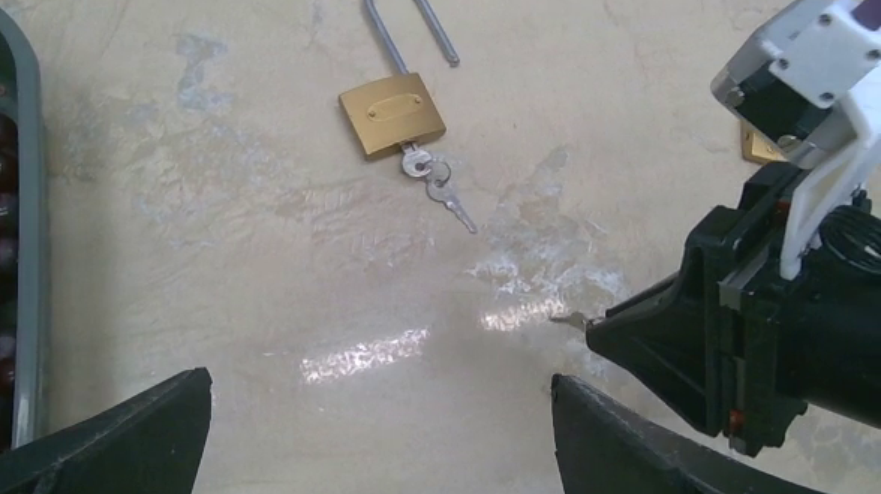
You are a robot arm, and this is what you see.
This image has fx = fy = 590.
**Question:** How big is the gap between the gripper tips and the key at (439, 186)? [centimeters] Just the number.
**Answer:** 24.6

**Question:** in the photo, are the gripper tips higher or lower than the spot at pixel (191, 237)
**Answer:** lower

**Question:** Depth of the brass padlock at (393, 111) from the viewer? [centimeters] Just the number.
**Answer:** 37.0

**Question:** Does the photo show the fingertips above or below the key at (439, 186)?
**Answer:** below

